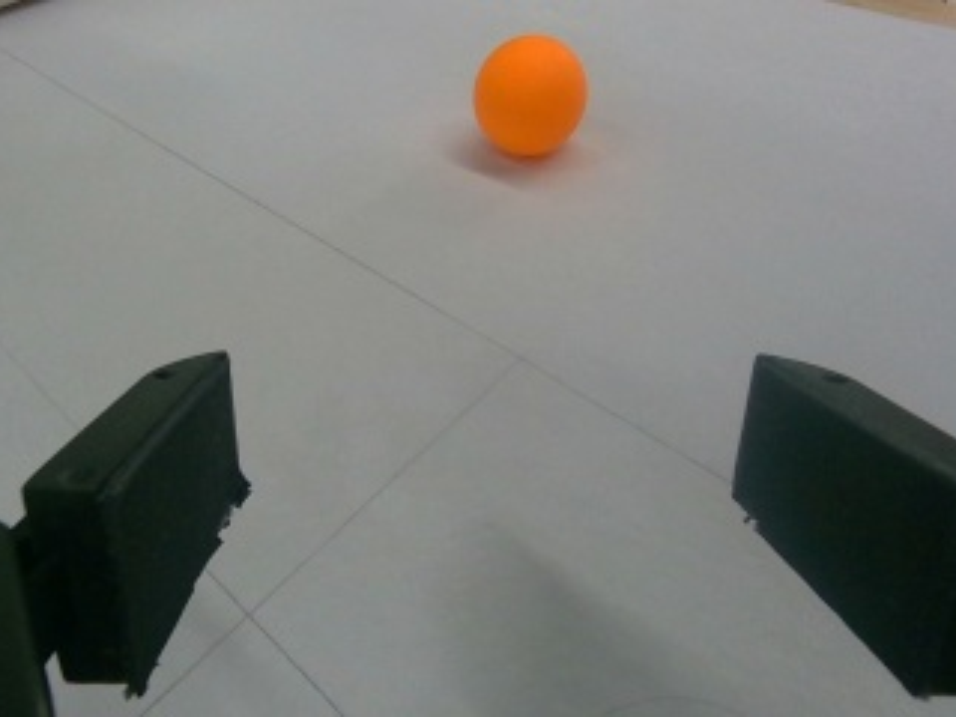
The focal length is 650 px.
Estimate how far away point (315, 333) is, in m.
0.186
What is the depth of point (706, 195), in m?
0.224
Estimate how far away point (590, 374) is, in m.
0.173
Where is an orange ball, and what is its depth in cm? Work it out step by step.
Pixel: (530, 82)
Opposite edges: (489, 136), (571, 54)
Size in the image = √((571 − 489)² + (136 − 54)²) = 116 px
Real size ≈ 3.8 cm
Distance = focal length × real size ÷ size in the image = 650 × 3.8 ÷ 116 = 21.3 cm
